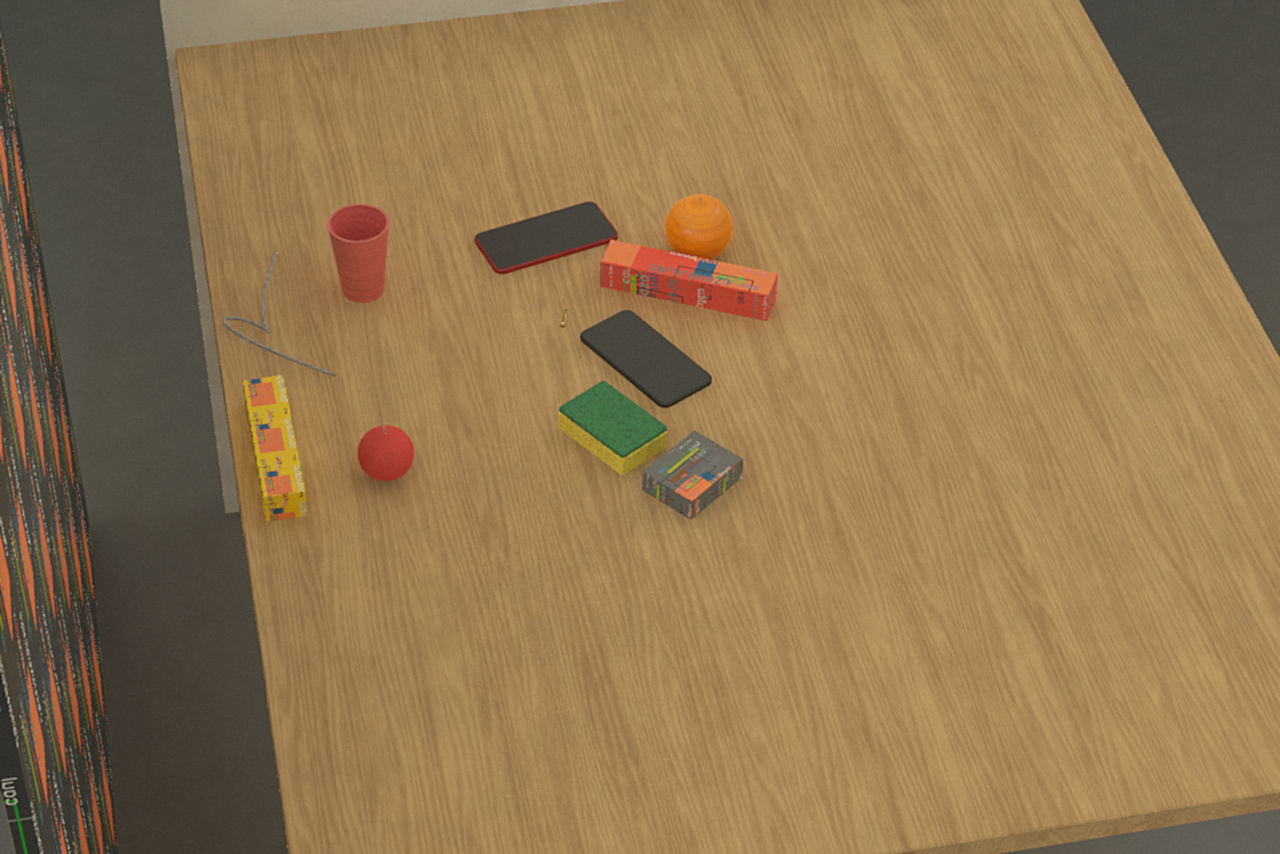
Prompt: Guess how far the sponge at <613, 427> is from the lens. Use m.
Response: around 2.96 metres

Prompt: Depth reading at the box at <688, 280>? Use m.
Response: around 3.13 metres

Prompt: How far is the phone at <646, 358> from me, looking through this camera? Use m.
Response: around 3.08 metres

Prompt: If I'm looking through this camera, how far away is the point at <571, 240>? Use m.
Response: around 3.22 metres

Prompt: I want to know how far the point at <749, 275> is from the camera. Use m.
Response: around 3.14 metres

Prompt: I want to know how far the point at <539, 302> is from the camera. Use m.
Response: around 3.16 metres

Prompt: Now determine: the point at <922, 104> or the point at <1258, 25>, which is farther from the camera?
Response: the point at <1258, 25>

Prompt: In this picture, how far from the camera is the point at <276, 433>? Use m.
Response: around 2.94 metres

